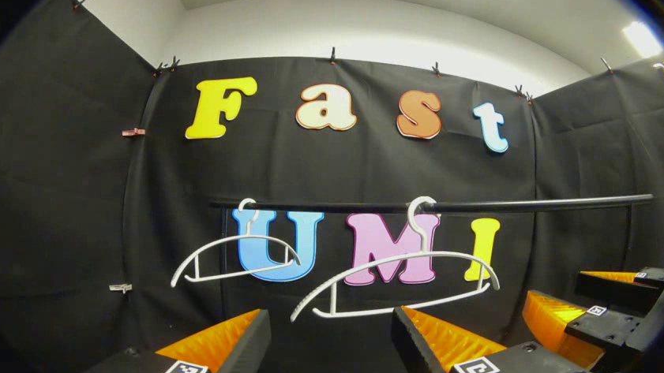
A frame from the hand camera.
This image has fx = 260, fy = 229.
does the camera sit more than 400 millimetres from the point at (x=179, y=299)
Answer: Yes
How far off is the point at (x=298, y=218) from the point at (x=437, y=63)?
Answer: About 106.5 centimetres apart.
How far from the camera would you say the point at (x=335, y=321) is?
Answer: It's about 77.4 centimetres away.
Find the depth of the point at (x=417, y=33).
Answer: That's 111.6 centimetres.
